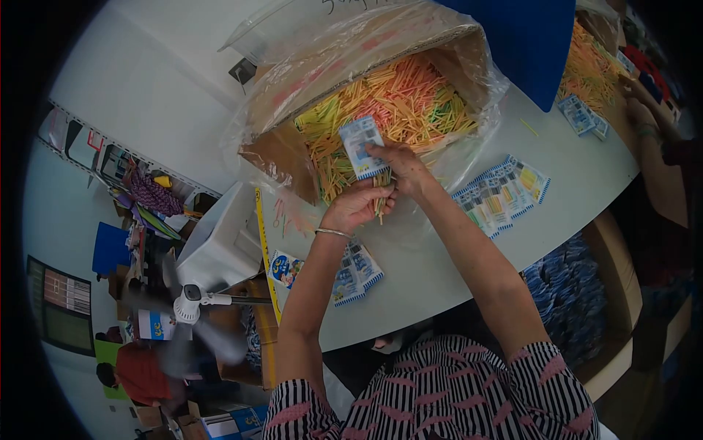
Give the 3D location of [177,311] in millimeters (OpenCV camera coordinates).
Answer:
(-521, 226, 420)

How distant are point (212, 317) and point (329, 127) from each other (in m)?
1.10

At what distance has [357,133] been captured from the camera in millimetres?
364

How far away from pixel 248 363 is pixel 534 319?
131.0cm

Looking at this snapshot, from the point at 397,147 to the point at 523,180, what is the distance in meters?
0.25

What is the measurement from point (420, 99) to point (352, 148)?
7.84 inches

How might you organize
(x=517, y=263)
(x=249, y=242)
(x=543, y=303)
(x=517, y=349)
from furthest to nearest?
1. (x=249, y=242)
2. (x=517, y=263)
3. (x=543, y=303)
4. (x=517, y=349)

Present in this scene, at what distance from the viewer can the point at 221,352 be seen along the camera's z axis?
48.6 cm

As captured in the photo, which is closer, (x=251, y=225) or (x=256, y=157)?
(x=256, y=157)

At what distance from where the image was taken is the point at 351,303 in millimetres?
394

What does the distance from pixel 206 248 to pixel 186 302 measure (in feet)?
0.93

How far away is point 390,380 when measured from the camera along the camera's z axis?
30.0cm

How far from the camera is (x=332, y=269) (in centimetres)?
35.6

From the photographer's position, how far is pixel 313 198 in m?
0.48

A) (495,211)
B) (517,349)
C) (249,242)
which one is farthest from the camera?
(249,242)

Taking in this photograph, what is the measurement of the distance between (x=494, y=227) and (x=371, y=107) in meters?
0.35

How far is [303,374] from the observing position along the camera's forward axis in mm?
233

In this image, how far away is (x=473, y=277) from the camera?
0.28m

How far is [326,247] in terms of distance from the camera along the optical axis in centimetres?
34.3

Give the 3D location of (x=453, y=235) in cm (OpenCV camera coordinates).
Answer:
(11.7, 0.8, 28.9)

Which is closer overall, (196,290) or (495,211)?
(495,211)

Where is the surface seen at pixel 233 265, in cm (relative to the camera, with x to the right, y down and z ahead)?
(-47.0, 12.7, 68.4)

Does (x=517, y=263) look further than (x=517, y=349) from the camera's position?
Yes
